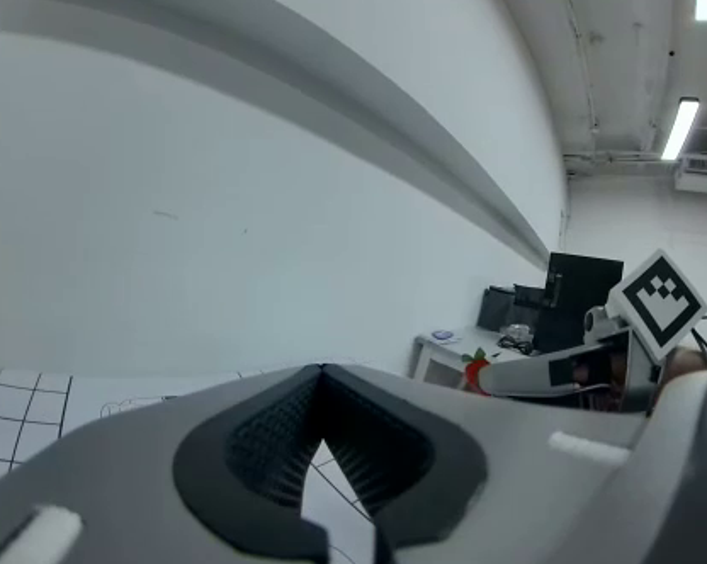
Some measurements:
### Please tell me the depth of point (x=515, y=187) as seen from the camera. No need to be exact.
49 inches

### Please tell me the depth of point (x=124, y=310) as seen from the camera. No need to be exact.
15 inches

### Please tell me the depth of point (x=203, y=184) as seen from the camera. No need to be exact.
17 inches

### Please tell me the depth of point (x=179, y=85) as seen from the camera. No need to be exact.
13 inches

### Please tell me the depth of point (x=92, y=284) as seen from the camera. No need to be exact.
13 inches

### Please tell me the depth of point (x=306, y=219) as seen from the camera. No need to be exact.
24 inches

